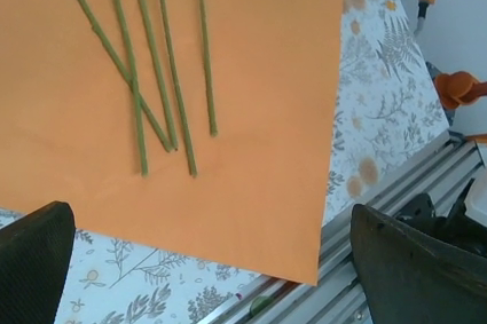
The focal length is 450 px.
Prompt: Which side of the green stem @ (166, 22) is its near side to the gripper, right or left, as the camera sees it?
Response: right

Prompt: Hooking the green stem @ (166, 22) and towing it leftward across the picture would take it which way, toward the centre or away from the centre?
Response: away from the centre

